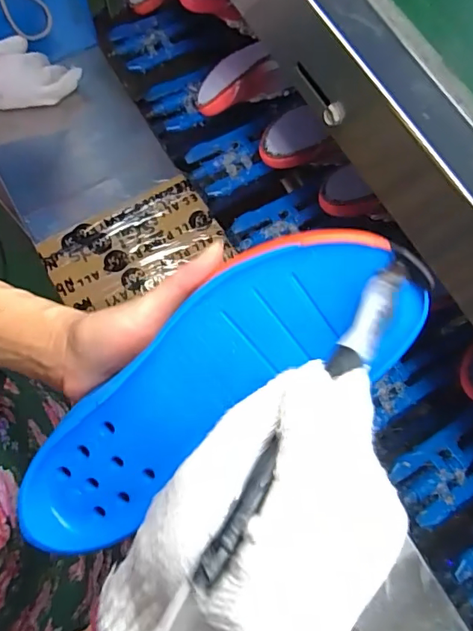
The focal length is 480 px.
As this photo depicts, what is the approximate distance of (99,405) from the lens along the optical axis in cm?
27.8

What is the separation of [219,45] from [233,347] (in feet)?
2.452

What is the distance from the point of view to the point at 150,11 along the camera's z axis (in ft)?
2.690

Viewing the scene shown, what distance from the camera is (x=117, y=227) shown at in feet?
2.256

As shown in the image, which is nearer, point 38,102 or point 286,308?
point 286,308

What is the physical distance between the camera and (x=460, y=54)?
33.9cm

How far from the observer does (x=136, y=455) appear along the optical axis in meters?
0.280

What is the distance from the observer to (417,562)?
59.0cm

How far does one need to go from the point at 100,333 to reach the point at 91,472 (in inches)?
3.28

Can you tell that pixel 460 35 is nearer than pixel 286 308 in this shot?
No

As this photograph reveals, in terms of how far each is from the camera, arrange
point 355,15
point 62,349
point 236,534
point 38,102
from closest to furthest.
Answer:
point 236,534 < point 62,349 < point 355,15 < point 38,102

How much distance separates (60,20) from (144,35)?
15.7 cm

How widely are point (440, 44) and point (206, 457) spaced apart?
1.070ft

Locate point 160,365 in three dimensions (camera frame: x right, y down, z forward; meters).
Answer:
(-0.043, 0.028, 0.272)

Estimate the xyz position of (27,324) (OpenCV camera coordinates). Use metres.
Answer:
(-0.131, 0.006, 0.301)

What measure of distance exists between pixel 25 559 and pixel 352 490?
0.959 feet

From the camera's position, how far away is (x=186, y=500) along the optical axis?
189mm

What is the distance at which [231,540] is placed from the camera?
0.170m

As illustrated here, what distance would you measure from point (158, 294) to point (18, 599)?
0.277m

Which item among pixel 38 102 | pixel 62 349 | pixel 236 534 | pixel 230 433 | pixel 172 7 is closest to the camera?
pixel 236 534

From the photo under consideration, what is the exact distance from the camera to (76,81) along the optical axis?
28.79 inches

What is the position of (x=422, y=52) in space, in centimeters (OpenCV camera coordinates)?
(12.7, -18.0, 32.7)
